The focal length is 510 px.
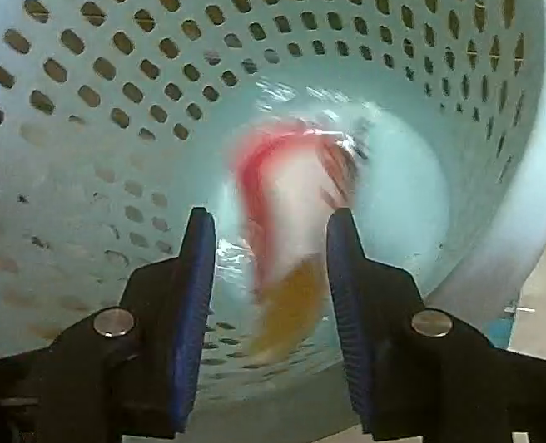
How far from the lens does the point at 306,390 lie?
0.368ft

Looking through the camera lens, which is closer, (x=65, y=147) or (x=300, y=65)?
(x=65, y=147)

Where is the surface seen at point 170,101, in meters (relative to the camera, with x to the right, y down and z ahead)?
(-0.071, -0.081, 0.341)

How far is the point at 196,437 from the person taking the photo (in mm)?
116

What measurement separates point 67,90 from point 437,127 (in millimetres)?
237

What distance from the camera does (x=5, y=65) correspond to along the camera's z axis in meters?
0.23

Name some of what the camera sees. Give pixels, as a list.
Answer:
- red-and-white wrapper (293,188)

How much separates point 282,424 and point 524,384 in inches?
2.26

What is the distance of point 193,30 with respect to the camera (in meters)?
0.31

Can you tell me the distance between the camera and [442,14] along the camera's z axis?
228 mm

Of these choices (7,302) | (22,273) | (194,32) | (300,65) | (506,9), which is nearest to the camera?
(506,9)

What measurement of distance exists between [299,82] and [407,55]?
100 millimetres

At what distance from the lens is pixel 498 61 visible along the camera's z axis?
0.590 ft

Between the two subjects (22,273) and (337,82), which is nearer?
(22,273)

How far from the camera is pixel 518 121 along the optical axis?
5.39 inches

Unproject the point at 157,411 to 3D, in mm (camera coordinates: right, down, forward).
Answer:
(-17, 29, 71)

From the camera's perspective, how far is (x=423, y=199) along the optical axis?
364mm
